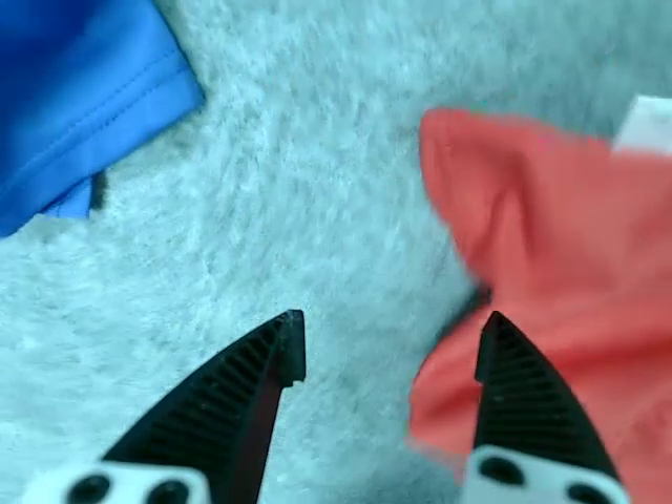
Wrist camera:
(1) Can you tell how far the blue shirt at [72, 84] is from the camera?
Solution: It's about 17.0 centimeters away.
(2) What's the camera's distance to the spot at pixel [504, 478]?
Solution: 7.5 centimeters or so.
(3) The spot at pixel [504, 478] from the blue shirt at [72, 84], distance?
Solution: 17.7 centimeters
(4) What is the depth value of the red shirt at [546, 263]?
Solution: I'd say 20.3 centimeters.
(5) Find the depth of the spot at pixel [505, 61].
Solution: Around 16.8 centimeters.
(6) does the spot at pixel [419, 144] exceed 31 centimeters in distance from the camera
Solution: No.
